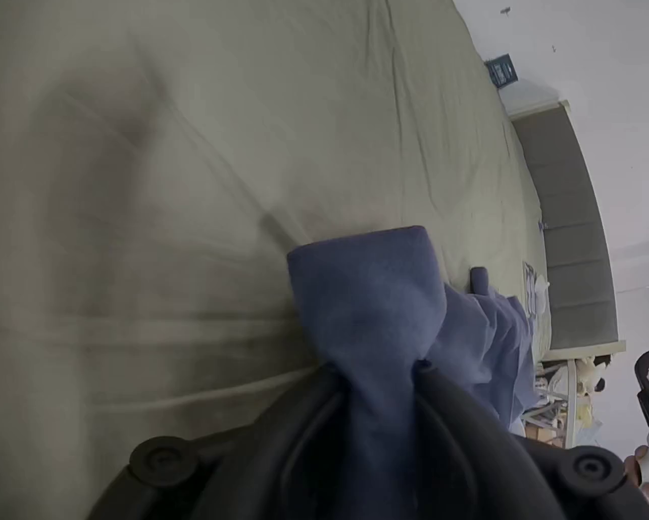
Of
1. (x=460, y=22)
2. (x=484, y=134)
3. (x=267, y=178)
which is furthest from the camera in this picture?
(x=460, y=22)

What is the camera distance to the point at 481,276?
0.823 ft

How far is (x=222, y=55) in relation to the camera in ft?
0.282

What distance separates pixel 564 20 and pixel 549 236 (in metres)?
0.920

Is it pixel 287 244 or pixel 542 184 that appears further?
pixel 542 184

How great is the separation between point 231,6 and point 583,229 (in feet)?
4.081

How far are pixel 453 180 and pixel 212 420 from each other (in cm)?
27.3

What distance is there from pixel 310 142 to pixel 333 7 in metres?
0.109

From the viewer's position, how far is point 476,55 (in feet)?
2.123

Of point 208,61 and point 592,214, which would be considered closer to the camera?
point 208,61

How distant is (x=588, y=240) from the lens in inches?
30.03

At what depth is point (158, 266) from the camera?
2.95 inches

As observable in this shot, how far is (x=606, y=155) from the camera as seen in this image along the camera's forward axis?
117.5 cm

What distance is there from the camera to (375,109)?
0.529 feet

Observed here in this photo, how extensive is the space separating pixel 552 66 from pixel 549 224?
754mm

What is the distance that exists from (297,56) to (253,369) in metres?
0.134

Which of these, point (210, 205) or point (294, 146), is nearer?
point (210, 205)

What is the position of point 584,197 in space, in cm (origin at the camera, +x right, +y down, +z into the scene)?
(102.8, -23.1, 79.7)

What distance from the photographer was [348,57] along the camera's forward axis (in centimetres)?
14.4

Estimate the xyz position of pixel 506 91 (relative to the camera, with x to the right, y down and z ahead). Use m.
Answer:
(0.848, -0.812, 1.018)

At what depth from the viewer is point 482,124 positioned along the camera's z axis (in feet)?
1.381

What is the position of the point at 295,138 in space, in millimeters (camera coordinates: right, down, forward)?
(-14, -50, 112)

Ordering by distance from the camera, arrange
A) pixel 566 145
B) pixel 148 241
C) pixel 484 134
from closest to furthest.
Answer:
pixel 148 241
pixel 484 134
pixel 566 145
